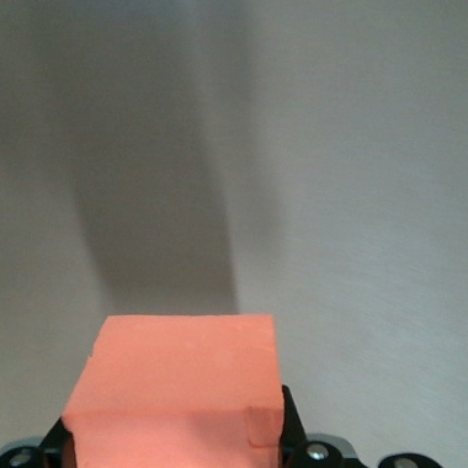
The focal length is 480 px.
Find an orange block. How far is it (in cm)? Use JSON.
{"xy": [173, 415], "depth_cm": 12.2}
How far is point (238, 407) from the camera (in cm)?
12.3
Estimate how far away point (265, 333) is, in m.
0.161
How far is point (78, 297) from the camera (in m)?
0.262
